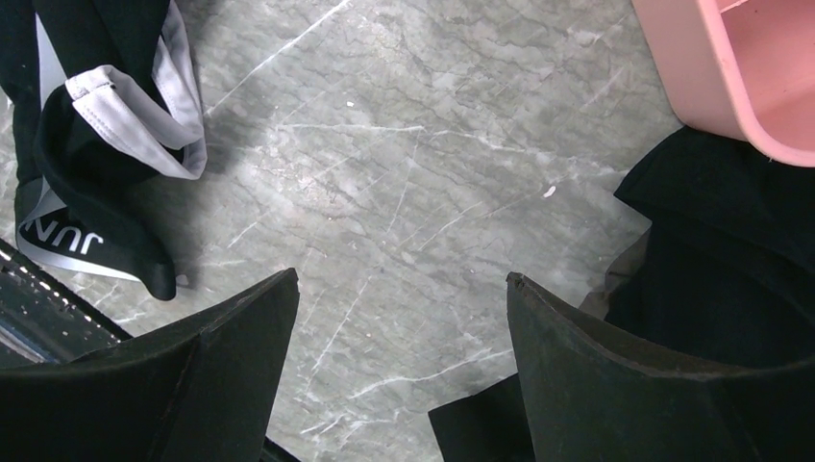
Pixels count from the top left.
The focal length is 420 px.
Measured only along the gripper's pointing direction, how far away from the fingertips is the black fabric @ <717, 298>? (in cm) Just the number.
1.5
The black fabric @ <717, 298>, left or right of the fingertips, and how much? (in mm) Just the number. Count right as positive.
142
